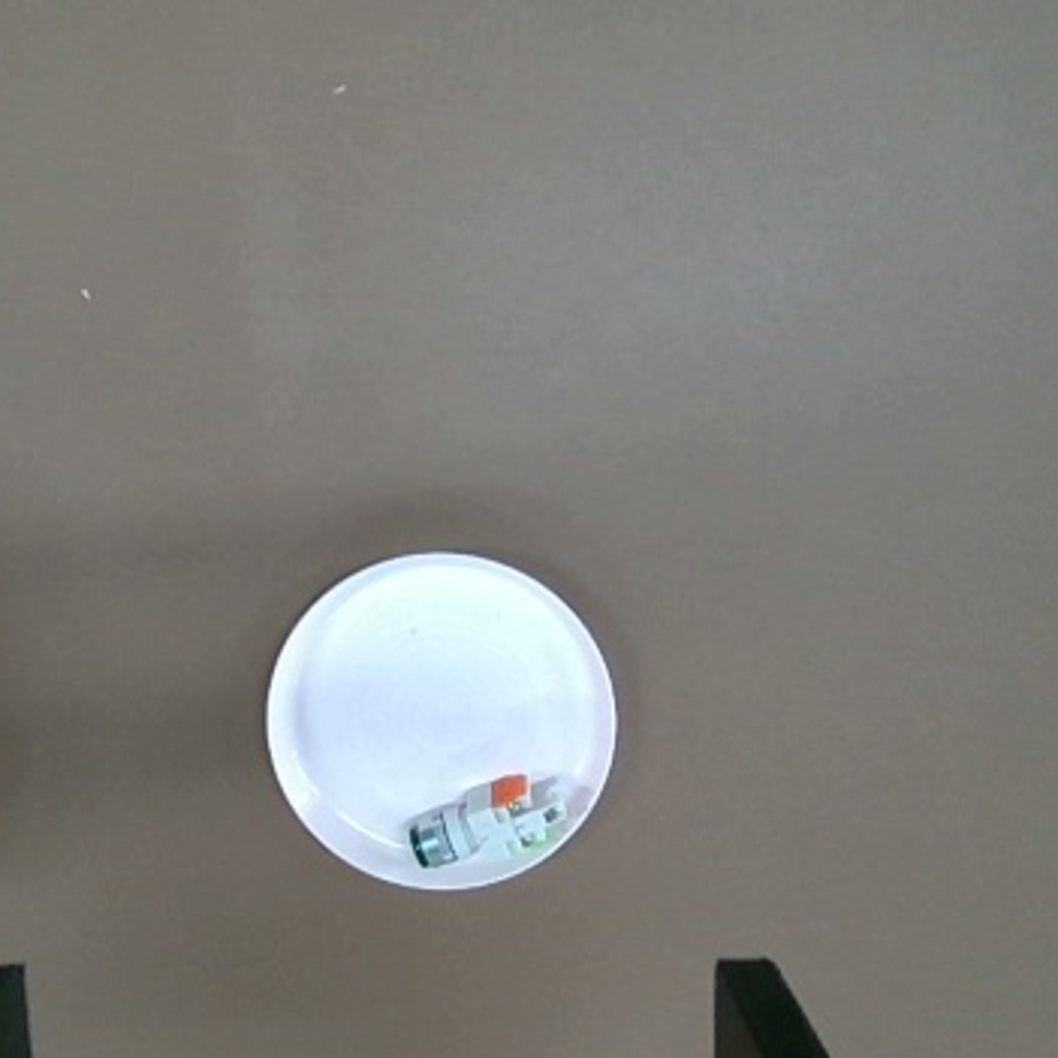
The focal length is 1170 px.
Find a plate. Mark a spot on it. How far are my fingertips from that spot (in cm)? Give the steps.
Where the fingertips would meet: pixel (373, 984), depth ≈ 16.4 cm
Plate: pixel (438, 673), depth ≈ 62.7 cm
Ahead = object depth - fingertip depth = 62.7 - 16.4 = 46.3 cm
Right of the fingertips ≈ 0.4 cm
Down from the fingertips ≈ 0.1 cm
Distance = sqrt(ahead^2 + right^2 + down^2) = sqrt(46.3^2 + 0.4^2 + 0.1^2) = 46.3 cm
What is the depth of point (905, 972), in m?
0.65
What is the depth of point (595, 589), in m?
0.62
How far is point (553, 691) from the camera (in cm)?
62.5
